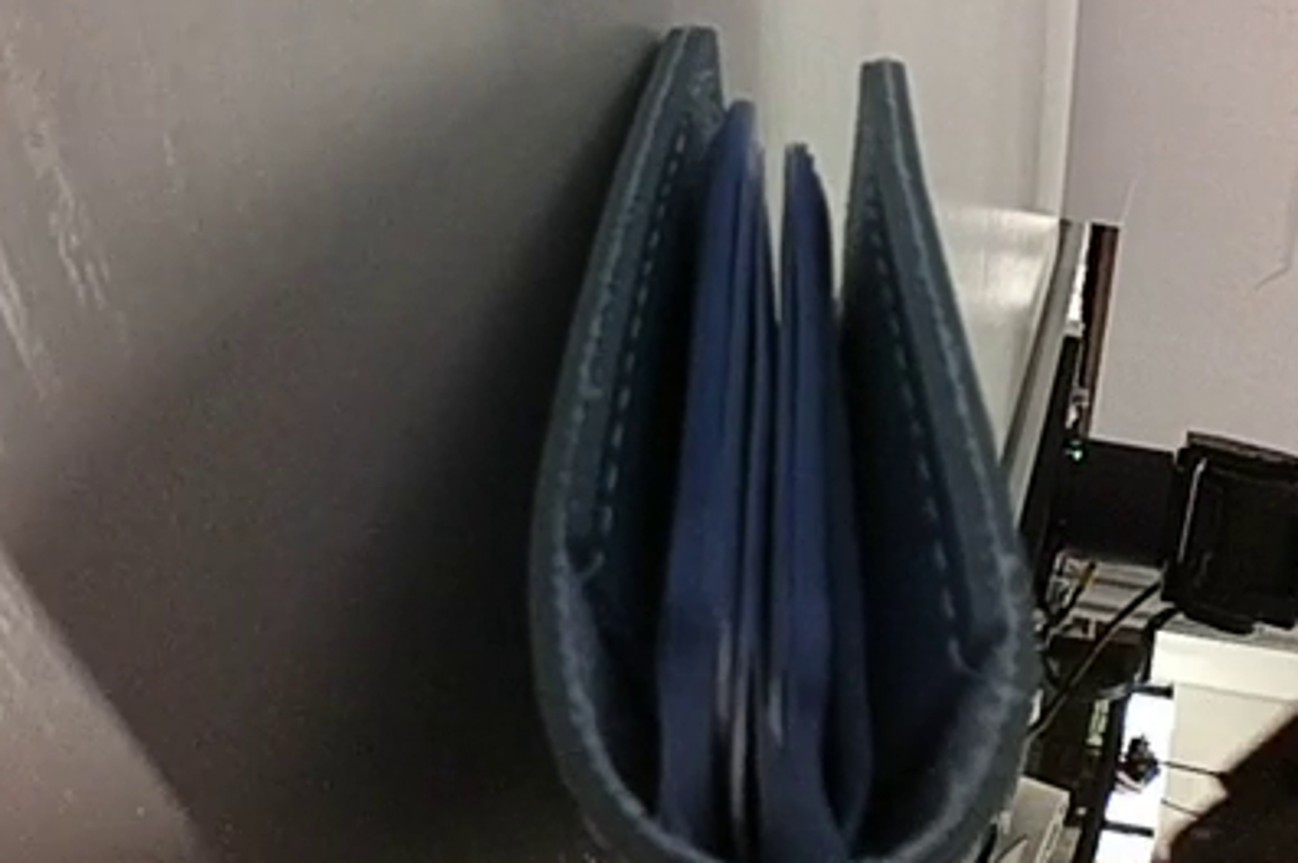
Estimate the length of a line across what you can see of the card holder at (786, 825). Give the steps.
Real span ~ 2.4 cm
Opposite edges: (531, 596), (1016, 544)
Span in the image = sqrt((1016 - 531)**2 + (596 - 544)**2) = 488 px
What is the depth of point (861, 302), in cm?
7.6
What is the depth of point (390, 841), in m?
0.07
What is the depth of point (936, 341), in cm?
6.5
